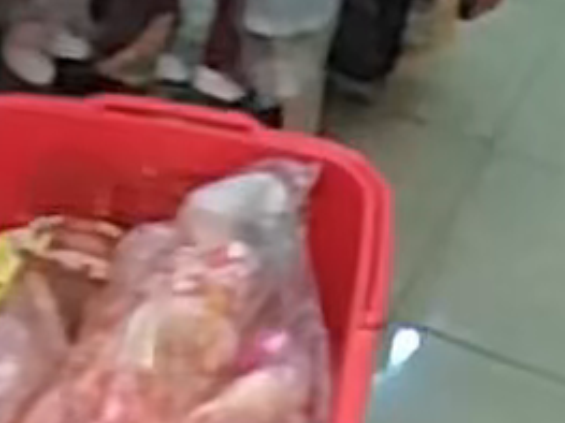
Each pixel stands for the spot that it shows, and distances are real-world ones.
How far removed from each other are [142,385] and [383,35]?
4.205 feet

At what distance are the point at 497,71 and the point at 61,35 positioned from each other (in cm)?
74.4

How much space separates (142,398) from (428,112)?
1.61 meters

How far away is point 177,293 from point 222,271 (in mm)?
43

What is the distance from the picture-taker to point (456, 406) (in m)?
1.87

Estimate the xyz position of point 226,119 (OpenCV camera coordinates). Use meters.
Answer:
(-0.034, -0.057, 1.056)

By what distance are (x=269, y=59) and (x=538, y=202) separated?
1.773 feet

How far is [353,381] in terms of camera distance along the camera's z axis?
90.4cm

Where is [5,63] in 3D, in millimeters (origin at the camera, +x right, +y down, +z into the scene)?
(-301, -161, 1863)

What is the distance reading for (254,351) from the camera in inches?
35.89

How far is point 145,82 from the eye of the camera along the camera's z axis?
206.0cm

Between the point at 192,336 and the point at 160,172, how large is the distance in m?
0.18

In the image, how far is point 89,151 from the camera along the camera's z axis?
1.03m

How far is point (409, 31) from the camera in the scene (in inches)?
83.35

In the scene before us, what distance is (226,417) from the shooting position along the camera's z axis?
2.778 feet

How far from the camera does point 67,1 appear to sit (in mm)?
1853

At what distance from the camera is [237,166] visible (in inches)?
41.73

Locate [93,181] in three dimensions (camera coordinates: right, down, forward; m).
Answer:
(-0.114, -0.018, 1.040)
